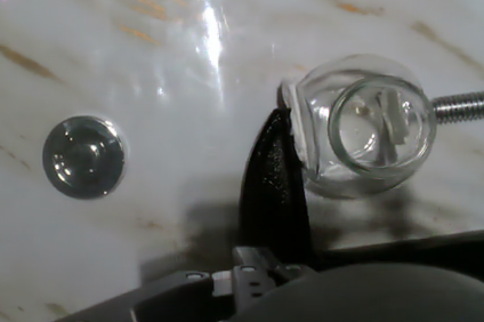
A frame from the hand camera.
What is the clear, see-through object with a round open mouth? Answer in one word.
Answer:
Jar
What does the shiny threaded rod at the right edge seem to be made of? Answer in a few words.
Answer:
Silvery metal
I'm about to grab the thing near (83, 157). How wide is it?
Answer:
55 millimetres
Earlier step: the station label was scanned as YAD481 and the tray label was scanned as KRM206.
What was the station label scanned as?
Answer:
The station label was scanned as YAD481.
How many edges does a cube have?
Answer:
A cube has twelve edges.
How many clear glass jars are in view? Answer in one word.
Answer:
One
